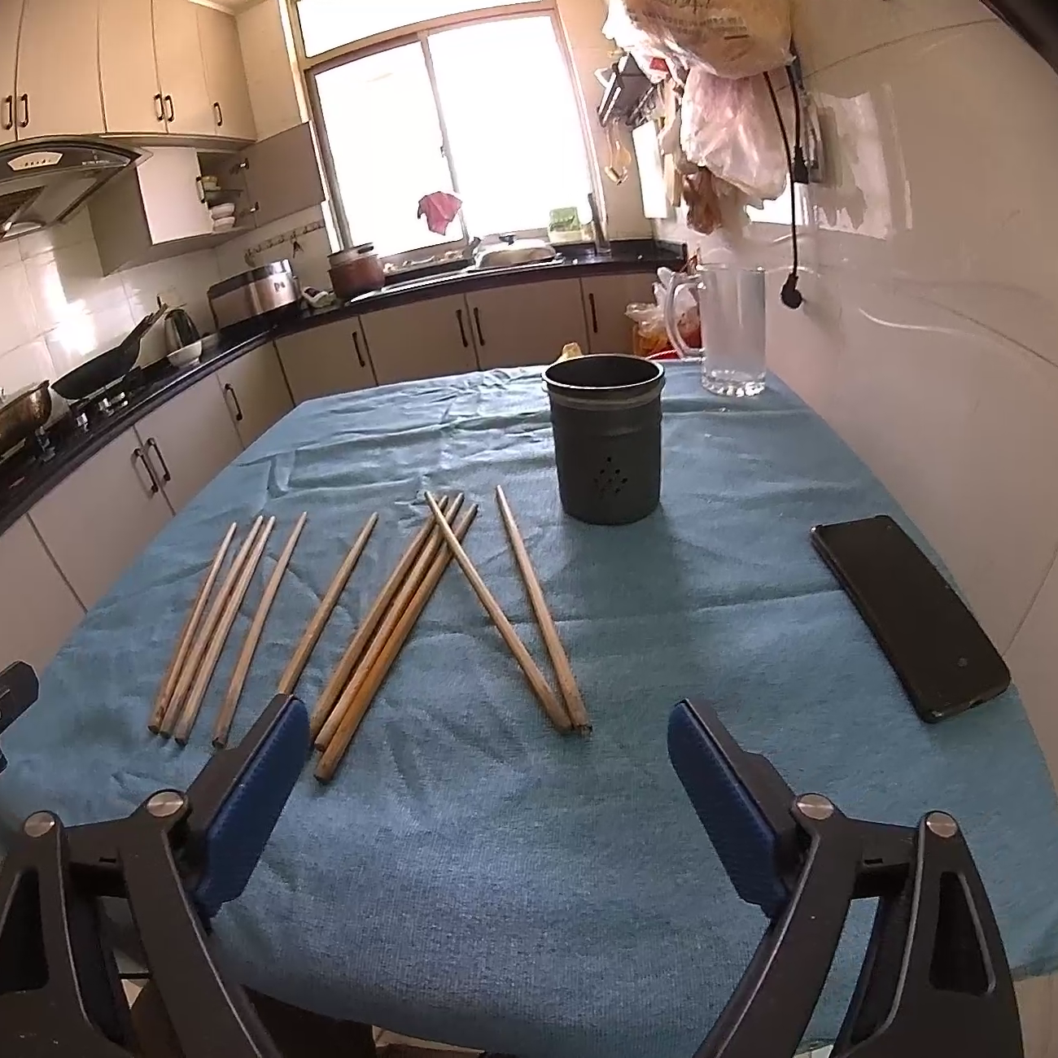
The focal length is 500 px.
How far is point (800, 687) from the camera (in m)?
0.20
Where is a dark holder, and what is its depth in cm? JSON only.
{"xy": [604, 439], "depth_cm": 29.9}
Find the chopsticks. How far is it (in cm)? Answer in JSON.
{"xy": [369, 621], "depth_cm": 29.0}
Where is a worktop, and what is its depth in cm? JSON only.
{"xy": [578, 895], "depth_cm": 15.2}
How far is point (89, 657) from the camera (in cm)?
30.6
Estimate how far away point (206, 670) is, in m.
0.28
